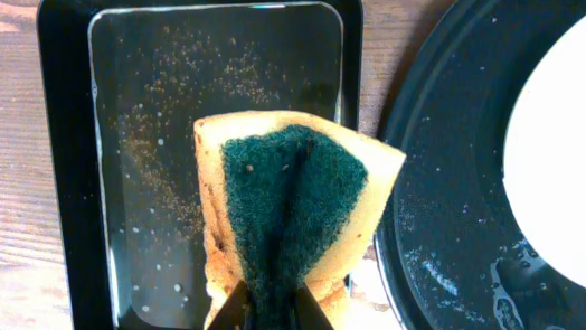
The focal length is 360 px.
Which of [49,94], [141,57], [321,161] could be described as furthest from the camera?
[141,57]

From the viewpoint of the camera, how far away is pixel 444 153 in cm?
23.8

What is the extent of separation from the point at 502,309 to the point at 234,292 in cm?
24.2

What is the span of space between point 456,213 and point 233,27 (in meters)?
0.191

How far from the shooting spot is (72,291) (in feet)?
0.763

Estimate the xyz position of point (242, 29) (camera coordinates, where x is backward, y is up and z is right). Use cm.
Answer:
(-23.6, 8.8, -3.4)

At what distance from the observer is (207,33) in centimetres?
23.8

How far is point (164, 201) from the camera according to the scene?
0.261m

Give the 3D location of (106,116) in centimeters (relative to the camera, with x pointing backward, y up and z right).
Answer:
(-25.2, 3.5, -13.3)

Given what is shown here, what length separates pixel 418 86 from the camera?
0.737 feet

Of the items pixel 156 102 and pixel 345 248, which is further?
pixel 156 102

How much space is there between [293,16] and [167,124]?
112mm

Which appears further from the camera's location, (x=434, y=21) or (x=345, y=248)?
(x=434, y=21)

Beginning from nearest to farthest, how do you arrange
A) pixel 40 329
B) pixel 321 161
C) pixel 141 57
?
pixel 321 161, pixel 141 57, pixel 40 329

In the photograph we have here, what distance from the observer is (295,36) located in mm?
235

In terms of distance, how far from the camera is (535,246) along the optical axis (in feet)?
0.796

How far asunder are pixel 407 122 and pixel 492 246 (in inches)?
4.04

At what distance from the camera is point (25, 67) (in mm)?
251

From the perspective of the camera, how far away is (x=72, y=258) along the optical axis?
23.2 centimetres

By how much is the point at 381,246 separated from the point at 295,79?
0.400 ft

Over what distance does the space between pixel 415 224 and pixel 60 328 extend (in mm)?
296

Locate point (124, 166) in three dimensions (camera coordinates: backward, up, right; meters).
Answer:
(-0.258, -0.001, -0.123)

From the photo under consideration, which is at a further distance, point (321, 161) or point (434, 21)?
point (434, 21)
